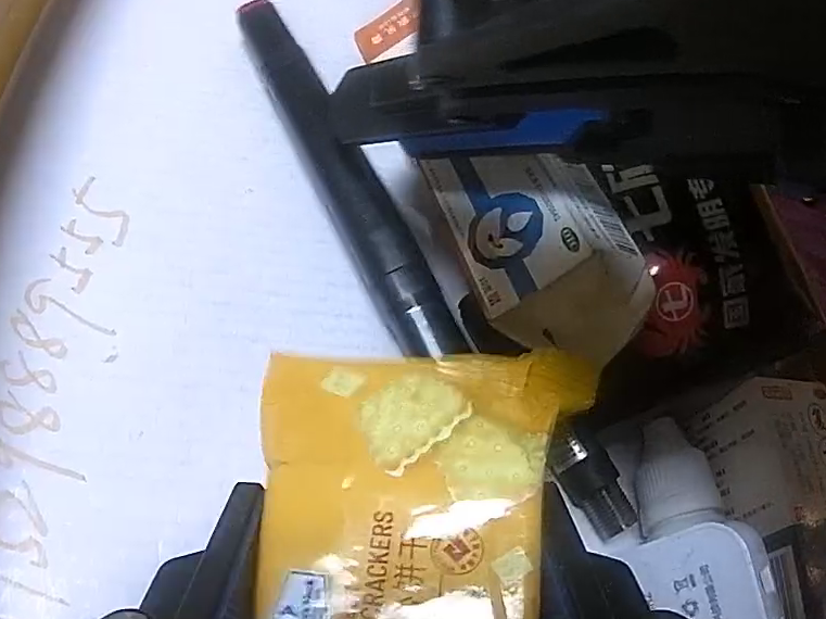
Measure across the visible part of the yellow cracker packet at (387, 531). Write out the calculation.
True size ≈ 4.4 cm
Edges: (262, 522), (540, 542)
Apparent size = √((540 − 262)² + (542 − 522)²) = 279 px
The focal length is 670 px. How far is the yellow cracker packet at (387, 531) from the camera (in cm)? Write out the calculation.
Depth = focal length × true size ÷ apparent size = 670 × 4.4 ÷ 279 = 10.6 cm
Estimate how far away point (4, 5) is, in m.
0.13
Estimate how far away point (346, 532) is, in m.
0.10
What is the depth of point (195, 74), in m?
0.18
